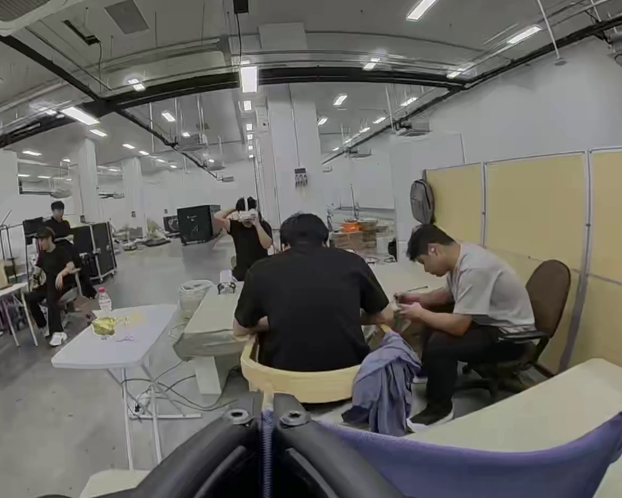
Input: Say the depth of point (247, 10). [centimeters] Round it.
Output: 487 cm
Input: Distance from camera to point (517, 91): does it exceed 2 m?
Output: yes
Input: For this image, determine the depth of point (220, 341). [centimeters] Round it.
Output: 166 cm
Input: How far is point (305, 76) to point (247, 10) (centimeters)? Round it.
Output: 186 cm
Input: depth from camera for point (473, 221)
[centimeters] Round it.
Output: 238 cm
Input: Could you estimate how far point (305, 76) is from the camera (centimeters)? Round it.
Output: 538 cm
